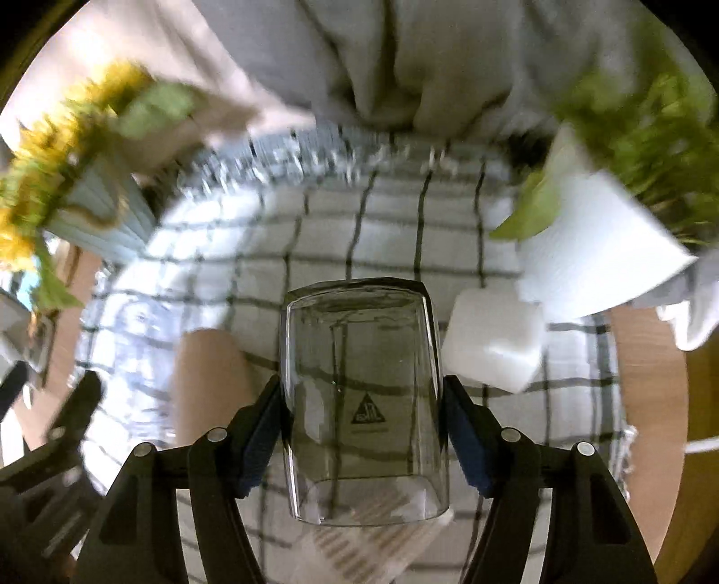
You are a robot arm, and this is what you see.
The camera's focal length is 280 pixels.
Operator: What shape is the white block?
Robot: Roughly a cube with rounded corners
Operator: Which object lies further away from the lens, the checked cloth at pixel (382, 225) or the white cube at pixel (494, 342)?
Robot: The checked cloth
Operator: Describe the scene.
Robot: A black gripper is around a clear, smoky-looking object above a white cloth with dark checked lines. Around it are a white block, a tan rounded object and other see-through items. Yellow flowers stand on the left, a leafy plant in a white pot is on the right, and grey and pale pink fabric lies at the top.
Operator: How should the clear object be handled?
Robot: Gently, gripping it by its sides
